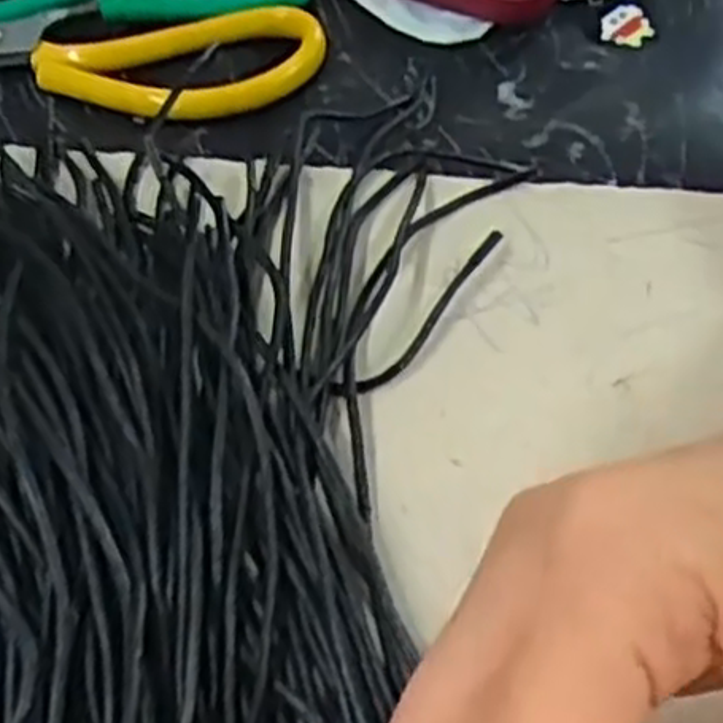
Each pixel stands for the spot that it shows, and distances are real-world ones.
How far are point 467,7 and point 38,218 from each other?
8.04 inches

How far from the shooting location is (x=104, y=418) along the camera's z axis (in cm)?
26.4

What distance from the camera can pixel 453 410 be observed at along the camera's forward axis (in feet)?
0.928

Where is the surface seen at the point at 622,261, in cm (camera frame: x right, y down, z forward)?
(7.6, -2.9, 31.9)

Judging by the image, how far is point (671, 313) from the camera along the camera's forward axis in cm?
30.6

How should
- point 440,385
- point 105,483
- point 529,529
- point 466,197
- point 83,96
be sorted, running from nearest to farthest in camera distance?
point 529,529
point 105,483
point 440,385
point 466,197
point 83,96

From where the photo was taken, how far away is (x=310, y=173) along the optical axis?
34.4cm

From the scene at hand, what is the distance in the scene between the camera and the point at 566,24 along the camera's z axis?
43.5 cm

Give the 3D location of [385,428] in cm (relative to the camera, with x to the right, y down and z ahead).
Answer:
(0.6, 1.7, 28.1)

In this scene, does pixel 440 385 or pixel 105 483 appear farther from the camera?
pixel 440 385

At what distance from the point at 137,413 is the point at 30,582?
46 millimetres

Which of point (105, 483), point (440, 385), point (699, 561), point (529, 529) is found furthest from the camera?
point (440, 385)

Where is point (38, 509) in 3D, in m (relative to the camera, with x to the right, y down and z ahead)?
(-0.069, 0.032, 0.248)

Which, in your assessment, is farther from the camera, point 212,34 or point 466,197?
point 212,34

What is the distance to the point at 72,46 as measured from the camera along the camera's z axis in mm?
415

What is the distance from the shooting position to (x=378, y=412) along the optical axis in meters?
0.285

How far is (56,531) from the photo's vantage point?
245 millimetres

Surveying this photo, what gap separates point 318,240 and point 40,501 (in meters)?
0.114

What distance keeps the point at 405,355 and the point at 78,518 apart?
0.095 m

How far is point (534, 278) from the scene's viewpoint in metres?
0.312

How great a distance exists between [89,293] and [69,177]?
65mm

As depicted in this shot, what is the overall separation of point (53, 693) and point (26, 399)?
7.2cm
